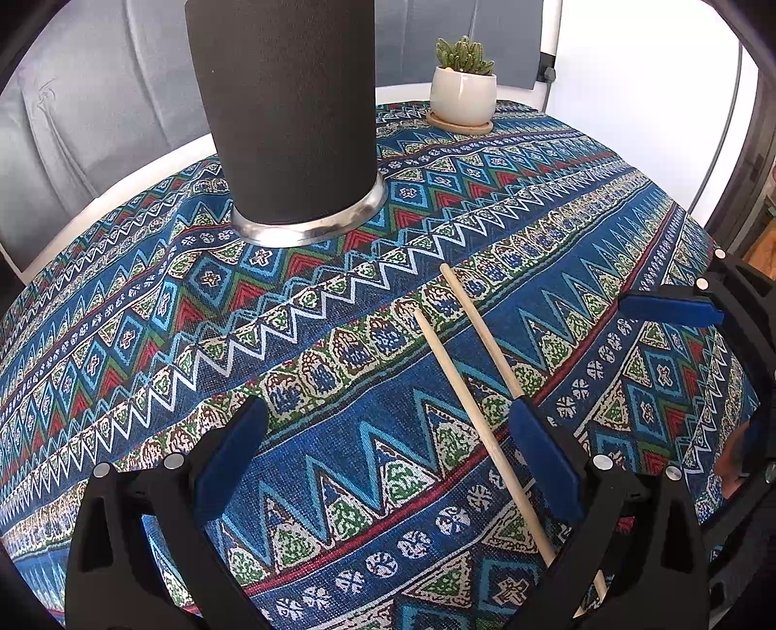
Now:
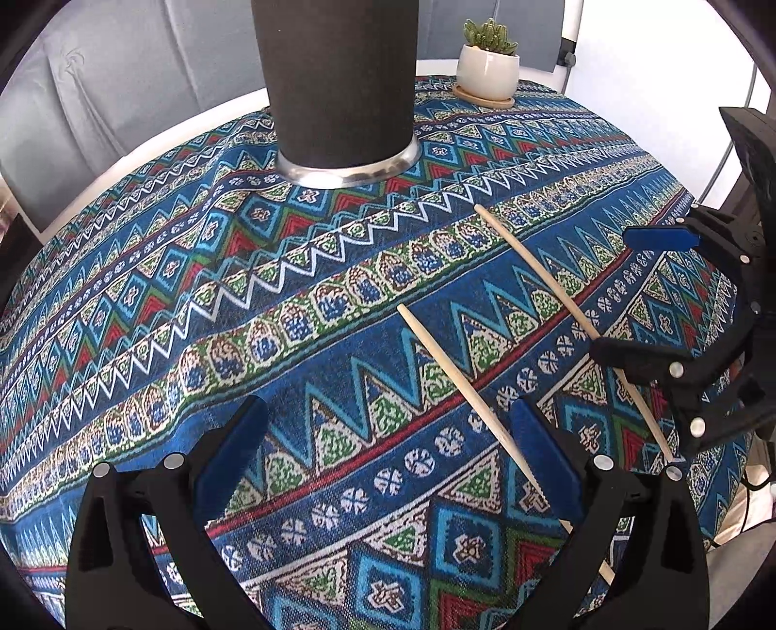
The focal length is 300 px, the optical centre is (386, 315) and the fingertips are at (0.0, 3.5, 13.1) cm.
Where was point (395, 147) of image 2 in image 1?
[356, 195]
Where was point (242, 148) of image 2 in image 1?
[200, 199]
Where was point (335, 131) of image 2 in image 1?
[289, 181]
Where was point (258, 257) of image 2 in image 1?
[204, 329]
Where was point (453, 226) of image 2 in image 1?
[419, 291]
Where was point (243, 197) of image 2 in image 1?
[194, 259]
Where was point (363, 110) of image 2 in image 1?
[317, 156]
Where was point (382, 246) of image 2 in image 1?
[336, 322]
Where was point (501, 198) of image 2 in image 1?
[476, 248]
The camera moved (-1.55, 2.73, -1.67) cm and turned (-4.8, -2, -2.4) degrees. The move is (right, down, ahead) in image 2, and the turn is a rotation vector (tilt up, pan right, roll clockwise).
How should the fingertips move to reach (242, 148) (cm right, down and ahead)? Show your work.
In image 1: (200, 199)
Lens distortion: too large to triangulate
Depth by eye ≈ 21.2 cm
Right of the camera ≈ -12.7 cm
Down from the camera ≈ -14.8 cm
From the fingertips = (right, down, depth) − fingertips = (-12.7, -14.8, 21.2) − (0.0, 3.5, 13.1) = (-12.7, -18.3, 8.1) cm
Would the fingertips close on that exact spot? no
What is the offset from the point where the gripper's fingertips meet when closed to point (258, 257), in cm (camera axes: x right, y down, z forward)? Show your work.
In image 1: (204, 329)
Lens distortion: too large to triangulate
Depth by eye ≈ 15.6 cm
Right of the camera ≈ -7.2 cm
Down from the camera ≈ -3.3 cm
From the fingertips = (right, down, depth) − fingertips = (-7.2, -3.3, 15.6) − (0.0, 3.5, 13.1) = (-7.2, -6.8, 2.5) cm
Would the fingertips close on that exact spot? no
